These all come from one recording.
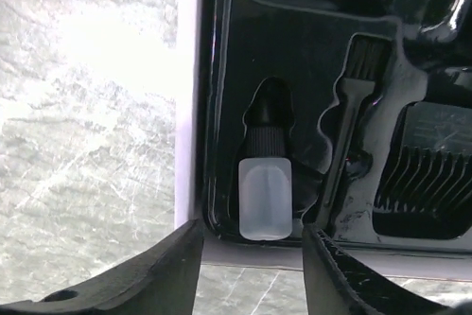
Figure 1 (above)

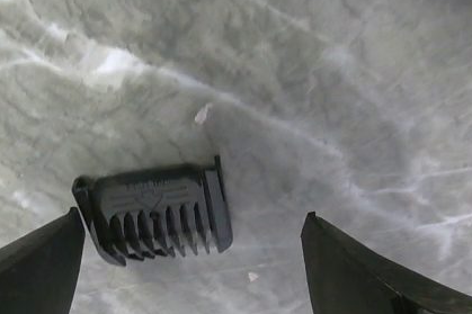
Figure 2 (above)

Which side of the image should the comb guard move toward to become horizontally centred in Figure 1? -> left
